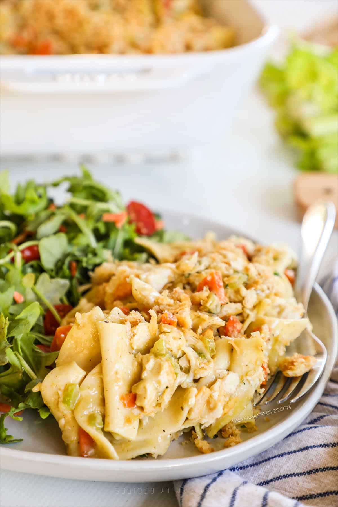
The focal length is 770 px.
the diced carrot @ [85, 443] distance to camera - 32.3 cm
the wide egg noodle @ [118, 378] distance from lens - 32.6 cm
pixel [95, 4] depth (from camera) - 61.1 cm
line length the diced carrot @ [85, 443] to the chicken noodle casserole serving @ [173, 347] - 5.5 cm
the sliced cherry tomato @ [141, 218] camera depth - 46.7 cm
